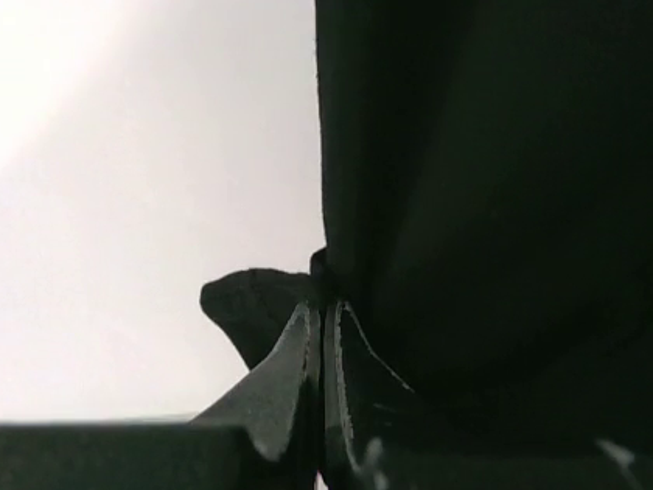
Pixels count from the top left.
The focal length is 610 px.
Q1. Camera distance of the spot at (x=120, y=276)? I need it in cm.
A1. I'd estimate 45.4 cm.

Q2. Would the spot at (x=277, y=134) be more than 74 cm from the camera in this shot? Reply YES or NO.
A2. NO.

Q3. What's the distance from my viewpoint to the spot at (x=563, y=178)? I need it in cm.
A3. Roughly 24.8 cm.

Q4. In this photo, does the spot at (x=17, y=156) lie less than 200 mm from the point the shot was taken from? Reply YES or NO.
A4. NO.

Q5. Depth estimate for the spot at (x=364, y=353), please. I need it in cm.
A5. I'd say 10.6 cm.

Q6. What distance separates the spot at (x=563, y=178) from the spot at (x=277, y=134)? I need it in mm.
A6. It comes to 216 mm.

